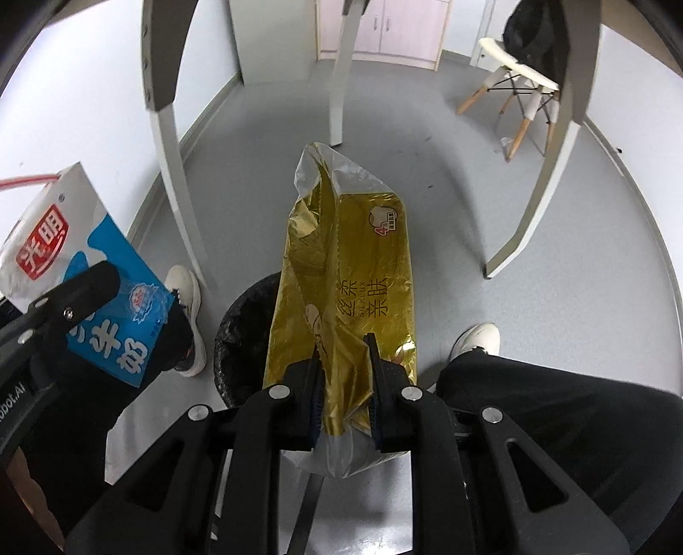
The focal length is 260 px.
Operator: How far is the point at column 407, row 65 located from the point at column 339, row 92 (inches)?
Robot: 45.6
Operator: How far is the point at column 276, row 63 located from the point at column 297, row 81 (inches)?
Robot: 6.5
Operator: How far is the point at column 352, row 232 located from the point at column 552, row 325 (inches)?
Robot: 31.3
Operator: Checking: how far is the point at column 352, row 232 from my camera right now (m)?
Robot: 0.136
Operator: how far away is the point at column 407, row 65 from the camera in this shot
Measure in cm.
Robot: 129.4
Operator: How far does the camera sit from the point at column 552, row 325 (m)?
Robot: 0.610
